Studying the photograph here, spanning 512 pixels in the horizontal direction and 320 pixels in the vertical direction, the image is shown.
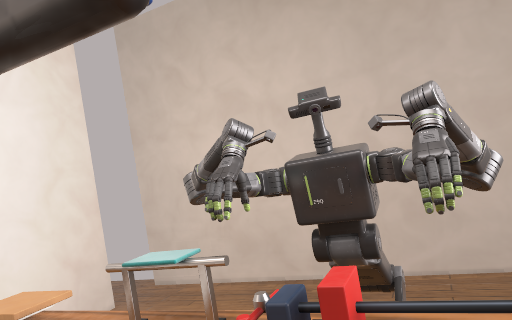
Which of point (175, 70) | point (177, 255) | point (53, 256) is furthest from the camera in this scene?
point (175, 70)

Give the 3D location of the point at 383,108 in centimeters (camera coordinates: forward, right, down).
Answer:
(330.0, 110.5, -44.6)

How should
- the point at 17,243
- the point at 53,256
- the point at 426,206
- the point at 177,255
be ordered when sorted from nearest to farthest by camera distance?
the point at 426,206, the point at 177,255, the point at 17,243, the point at 53,256

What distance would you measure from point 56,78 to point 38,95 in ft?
0.945

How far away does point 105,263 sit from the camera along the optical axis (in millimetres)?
3809

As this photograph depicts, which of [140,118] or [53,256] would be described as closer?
[53,256]

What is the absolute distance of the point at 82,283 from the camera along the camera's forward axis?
11.607 ft

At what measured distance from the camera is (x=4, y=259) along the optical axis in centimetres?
295.8

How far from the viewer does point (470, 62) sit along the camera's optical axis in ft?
9.882

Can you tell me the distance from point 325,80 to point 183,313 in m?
2.810

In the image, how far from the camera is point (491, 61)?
2.953m

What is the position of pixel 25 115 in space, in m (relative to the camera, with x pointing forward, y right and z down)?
(3.311, -2.005, -0.387)

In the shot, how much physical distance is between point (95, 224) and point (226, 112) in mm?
1723

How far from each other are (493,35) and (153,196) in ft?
11.887

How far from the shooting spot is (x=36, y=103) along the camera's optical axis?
342.4cm

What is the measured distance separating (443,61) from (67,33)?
337.8 cm

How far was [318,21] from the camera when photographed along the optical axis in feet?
11.495

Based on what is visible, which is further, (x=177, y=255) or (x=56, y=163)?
(x=56, y=163)

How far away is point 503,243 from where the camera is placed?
9.751 ft

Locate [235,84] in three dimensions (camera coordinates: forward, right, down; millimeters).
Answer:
(3889, -209, -771)

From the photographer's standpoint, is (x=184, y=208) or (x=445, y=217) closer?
(x=445, y=217)

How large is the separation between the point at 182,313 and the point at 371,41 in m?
2.933

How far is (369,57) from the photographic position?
131.10 inches
